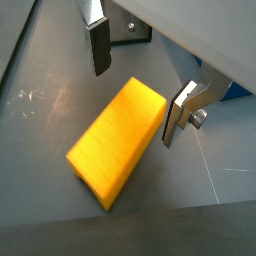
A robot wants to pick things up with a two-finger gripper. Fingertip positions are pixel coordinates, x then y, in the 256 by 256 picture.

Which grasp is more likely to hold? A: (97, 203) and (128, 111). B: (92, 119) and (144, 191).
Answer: B

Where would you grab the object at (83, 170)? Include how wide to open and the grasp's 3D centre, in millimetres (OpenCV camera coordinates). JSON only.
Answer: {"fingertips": [[89, 121], [158, 168]], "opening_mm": 88, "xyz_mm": [-4, 12, 169]}

